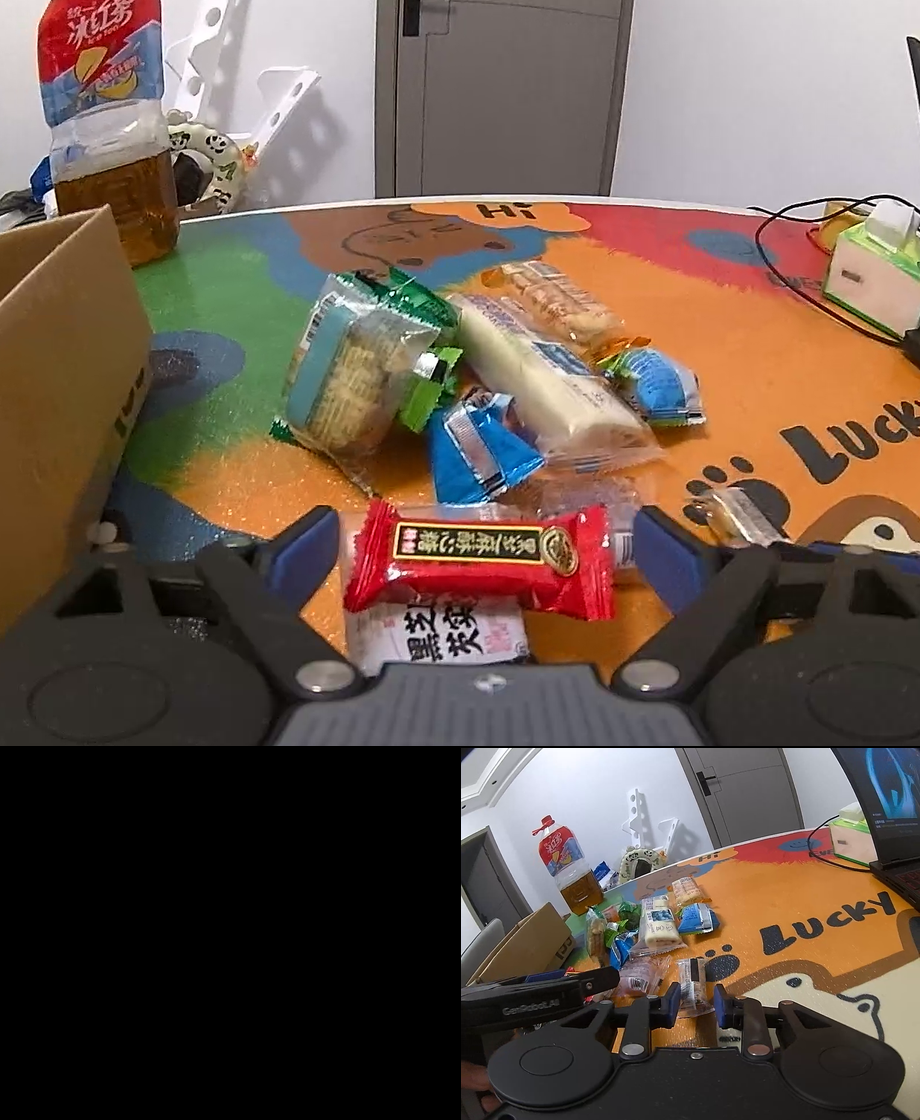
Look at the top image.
Based on this photo, what's the distance between the cracker pack @ <352, 371> and the white packet @ <435, 638>, in centimeters? Answer in a sentence. -> Measured in 3D, the distance from the cracker pack @ <352, 371> to the white packet @ <435, 638> is 10.2 cm.
The long white cake bar @ <546, 379> from the tissue box @ <878, 274>, distance, in centimeters? Answer in a sentence. -> The actual distance between the long white cake bar @ <546, 379> and the tissue box @ <878, 274> is close to 31.8 cm.
The white packet @ <435, 638> — depth, in centimeters? Answer in a sentence. -> From the lens, the white packet @ <435, 638> is about 12.9 cm away.
Is the cracker pack @ <352, 371> nearer the camera than the point at <670, 77>, or is it the reverse? Answer in a sentence. -> For the cracker pack @ <352, 371> versus the point at <670, 77>, closer to the camera is the cracker pack @ <352, 371>.
In this image, which is closer: the tissue box @ <878, 274> or the long white cake bar @ <546, 379>? Answer in a sentence. -> Depth-wise, of the tissue box @ <878, 274> and the long white cake bar @ <546, 379>, the nearer is the long white cake bar.
Which object has the greater depth, the red snack bar @ <479, 560> or the point at <664, 620>? Answer in a sentence. -> For the red snack bar @ <479, 560> versus the point at <664, 620>, the deeper object is the point at <664, 620>.
Between the red snack bar @ <479, 560> and the large tea bottle @ <107, 133>, what's the distance, in centimeters? Answer in a sentence. -> A string stretched from the red snack bar @ <479, 560> to the large tea bottle @ <107, 133> would measure 40.2 cm.
Say the depth of the large tea bottle @ <107, 133>. Report lengths in centimeters. Answer in a sentence. -> Measured from the camera, the large tea bottle @ <107, 133> is 32.5 cm away.
